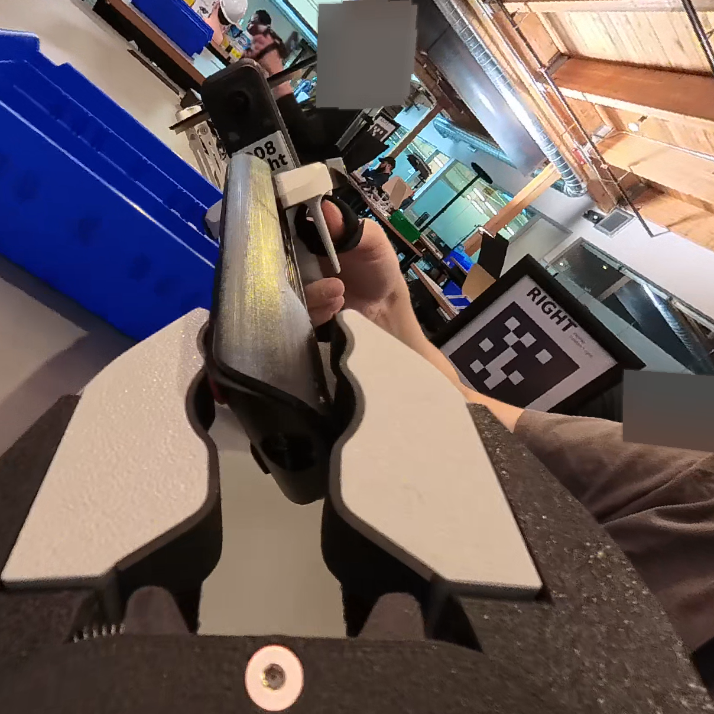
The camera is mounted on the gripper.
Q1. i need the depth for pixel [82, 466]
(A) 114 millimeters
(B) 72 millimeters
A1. B

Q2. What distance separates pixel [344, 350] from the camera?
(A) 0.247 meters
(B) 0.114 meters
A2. B

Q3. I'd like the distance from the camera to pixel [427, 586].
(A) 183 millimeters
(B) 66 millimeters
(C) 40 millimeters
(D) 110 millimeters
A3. B

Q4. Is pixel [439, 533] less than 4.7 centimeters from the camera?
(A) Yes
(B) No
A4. B

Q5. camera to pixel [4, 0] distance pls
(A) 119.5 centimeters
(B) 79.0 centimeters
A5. B

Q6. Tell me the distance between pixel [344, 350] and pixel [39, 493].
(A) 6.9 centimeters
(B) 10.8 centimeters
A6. A

